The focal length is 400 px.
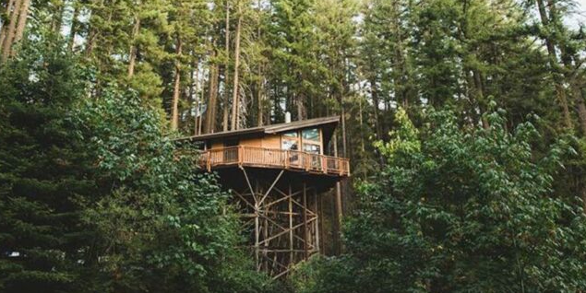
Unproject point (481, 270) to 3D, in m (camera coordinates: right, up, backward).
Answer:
(3.14, -2.07, -6.65)

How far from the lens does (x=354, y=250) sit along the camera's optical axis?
922cm

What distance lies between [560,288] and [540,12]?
1175cm

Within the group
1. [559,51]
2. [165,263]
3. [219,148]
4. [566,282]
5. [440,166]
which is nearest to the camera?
[566,282]

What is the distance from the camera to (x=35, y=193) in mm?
8965

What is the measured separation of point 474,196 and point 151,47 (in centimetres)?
1765

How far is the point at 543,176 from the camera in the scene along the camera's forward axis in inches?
267

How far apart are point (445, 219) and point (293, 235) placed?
523 inches

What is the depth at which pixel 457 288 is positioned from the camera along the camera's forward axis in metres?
6.94

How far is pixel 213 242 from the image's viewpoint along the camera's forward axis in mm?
9582

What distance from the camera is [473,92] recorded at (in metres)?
18.6

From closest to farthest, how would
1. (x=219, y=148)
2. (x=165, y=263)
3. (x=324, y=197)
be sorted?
(x=165, y=263)
(x=219, y=148)
(x=324, y=197)

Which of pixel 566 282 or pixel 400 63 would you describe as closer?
pixel 566 282

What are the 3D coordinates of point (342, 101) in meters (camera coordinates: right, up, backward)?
(3.06, 2.74, -24.38)

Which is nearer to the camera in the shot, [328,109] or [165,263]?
[165,263]

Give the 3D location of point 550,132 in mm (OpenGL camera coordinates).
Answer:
(10532, 585, -16202)

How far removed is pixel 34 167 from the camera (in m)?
9.04

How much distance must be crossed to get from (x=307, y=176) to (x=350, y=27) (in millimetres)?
11288

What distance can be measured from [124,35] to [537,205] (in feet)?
62.5

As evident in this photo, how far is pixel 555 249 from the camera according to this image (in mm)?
6660

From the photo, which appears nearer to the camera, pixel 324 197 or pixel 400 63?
pixel 400 63

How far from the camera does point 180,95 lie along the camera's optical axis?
29.0 metres

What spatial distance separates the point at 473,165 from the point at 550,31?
927 cm
